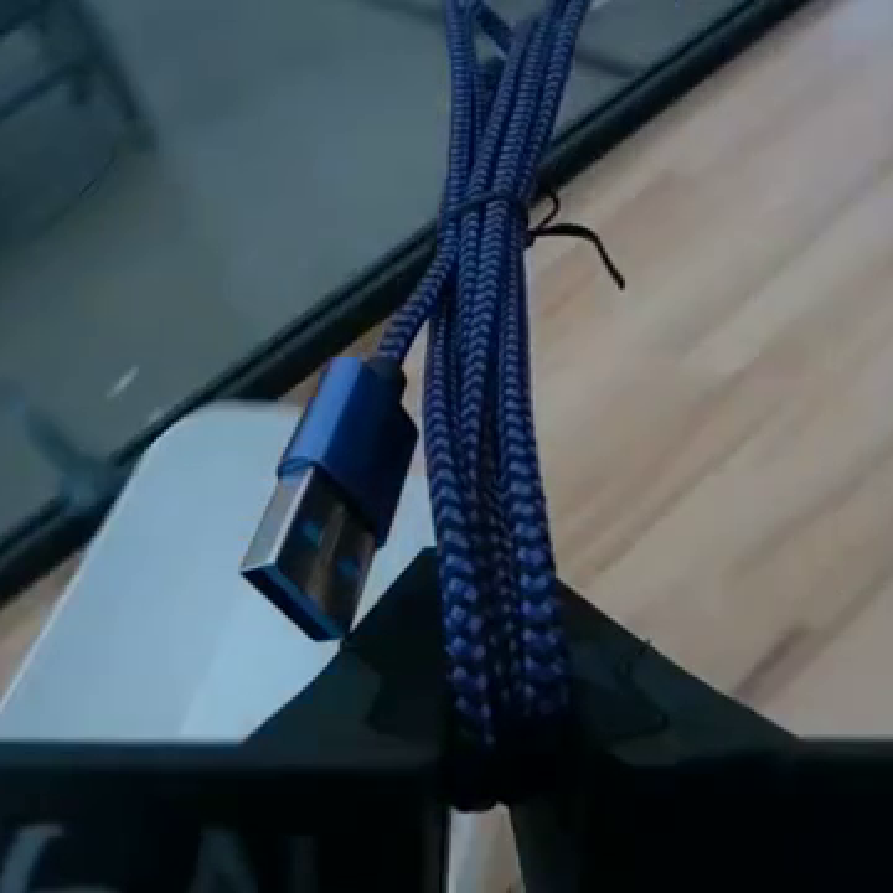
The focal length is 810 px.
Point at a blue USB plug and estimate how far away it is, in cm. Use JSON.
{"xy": [323, 532], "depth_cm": 9.5}
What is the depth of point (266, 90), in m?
2.582
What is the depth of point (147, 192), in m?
2.353
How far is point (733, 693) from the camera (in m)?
0.264
